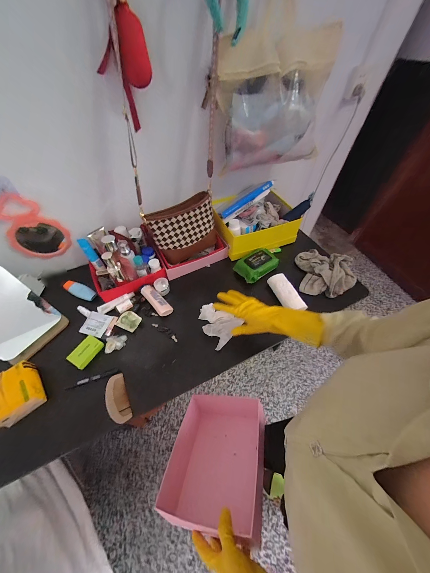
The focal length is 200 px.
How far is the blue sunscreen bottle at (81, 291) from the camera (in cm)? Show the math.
Edge pixels: (63, 284), (96, 297)
Actual size ≈ 12.2 cm
Size in pixels = √((96 − 63)² + (297 − 284)²) = 35 px
Depth = focal length × actual size / size in pixels = 200 × 12.2 / 35 = 69.7 cm
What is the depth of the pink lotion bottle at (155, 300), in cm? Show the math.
Edge pixels: (143, 286), (169, 315)
Actual size ≈ 12.8 cm
Size in pixels = √((169 − 143)² + (315 − 286)²) = 39 px
Depth = focal length × actual size / size in pixels = 200 × 12.8 / 39 = 65.6 cm
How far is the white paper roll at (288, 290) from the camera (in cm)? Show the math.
Edge pixels: (275, 274), (300, 310)
Actual size ≈ 14.7 cm
Size in pixels = √((300 − 275)² + (310 − 274)²) = 44 px
Depth = focal length × actual size / size in pixels = 200 × 14.7 / 44 = 66.8 cm
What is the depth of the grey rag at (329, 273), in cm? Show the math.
Edge pixels: (294, 261), (352, 261)
Actual size ≈ 21.3 cm
Size in pixels = 352 − 294 = 58 px
Depth = focal length × actual size / size in pixels = 200 × 21.3 / 58 = 73.4 cm
